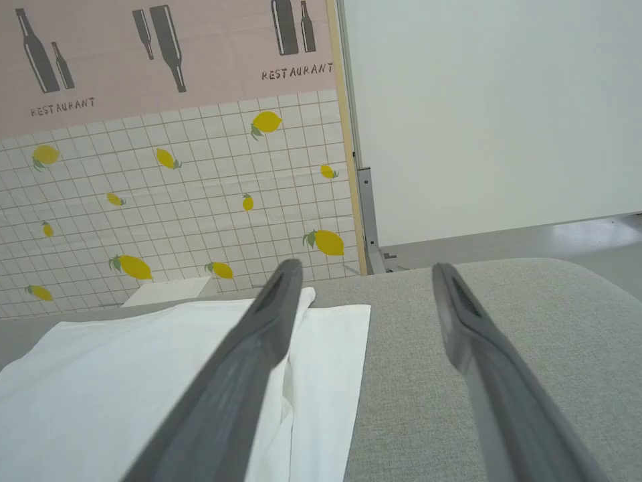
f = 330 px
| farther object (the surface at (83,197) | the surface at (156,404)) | The surface at (83,197). |
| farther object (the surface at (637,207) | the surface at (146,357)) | The surface at (637,207). |
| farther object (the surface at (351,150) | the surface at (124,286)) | The surface at (124,286). |
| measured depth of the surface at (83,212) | 978 millimetres. |
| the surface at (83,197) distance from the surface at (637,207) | 1808 millimetres. |
